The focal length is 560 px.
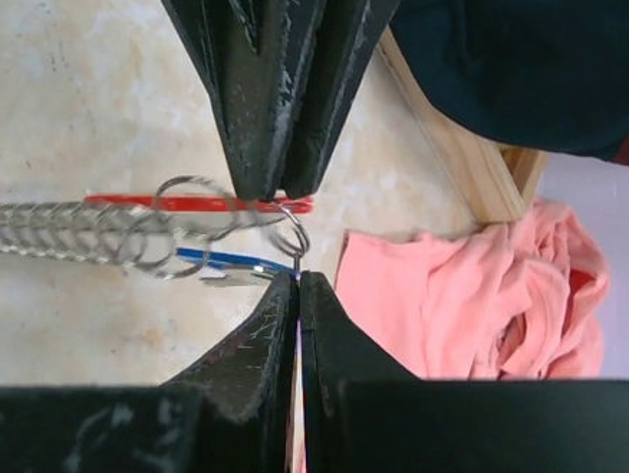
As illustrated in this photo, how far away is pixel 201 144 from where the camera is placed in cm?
33.7

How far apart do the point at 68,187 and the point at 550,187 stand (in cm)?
56.7

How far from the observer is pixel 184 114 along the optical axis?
329 mm

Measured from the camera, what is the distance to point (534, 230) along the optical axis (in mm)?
587

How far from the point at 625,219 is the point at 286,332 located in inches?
24.08

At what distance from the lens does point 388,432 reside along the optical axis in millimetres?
33

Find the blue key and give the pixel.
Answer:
(224,258)

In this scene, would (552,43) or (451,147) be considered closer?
(552,43)

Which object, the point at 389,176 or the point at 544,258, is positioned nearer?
the point at 389,176

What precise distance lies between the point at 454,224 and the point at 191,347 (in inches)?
11.81

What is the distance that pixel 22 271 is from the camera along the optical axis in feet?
0.867

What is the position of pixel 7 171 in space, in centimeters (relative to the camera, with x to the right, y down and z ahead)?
(-14.3, -3.0, 26.0)

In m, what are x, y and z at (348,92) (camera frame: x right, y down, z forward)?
(0.008, -0.032, 0.124)

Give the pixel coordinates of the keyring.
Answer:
[194,201]

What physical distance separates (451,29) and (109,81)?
26.0 cm

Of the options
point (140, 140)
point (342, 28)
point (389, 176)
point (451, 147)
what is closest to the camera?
point (342, 28)

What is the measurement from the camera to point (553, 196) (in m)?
0.670

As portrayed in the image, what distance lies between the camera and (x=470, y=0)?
1.364 feet

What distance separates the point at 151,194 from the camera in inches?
12.00
